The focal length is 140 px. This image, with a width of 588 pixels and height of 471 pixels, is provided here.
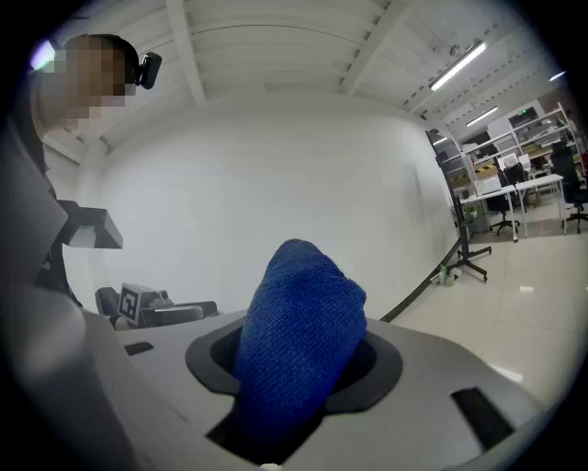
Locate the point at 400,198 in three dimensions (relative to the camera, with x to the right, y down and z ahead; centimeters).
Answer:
(119.2, -42.1, 133.6)

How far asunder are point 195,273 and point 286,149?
117.6 cm

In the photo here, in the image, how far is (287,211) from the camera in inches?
39.51

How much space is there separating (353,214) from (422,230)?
113.0 cm

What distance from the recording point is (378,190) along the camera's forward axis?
1259 millimetres

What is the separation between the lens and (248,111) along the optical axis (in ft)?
3.360

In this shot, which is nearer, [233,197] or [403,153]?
[233,197]

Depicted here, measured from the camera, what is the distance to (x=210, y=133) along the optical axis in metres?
0.926

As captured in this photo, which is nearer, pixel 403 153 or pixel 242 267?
pixel 242 267

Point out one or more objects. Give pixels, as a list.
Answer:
- blue cloth (299, 332)

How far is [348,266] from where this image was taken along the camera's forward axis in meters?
1.091

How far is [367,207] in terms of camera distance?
119.7 centimetres

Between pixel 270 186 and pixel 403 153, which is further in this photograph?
pixel 403 153

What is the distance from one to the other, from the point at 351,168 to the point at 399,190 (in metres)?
0.687

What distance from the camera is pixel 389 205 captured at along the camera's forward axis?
1.277m

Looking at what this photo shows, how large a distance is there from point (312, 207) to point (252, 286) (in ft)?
2.375

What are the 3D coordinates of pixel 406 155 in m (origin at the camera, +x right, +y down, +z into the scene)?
(1.556, -1.110, 1.480)

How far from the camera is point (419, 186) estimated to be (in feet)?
4.834
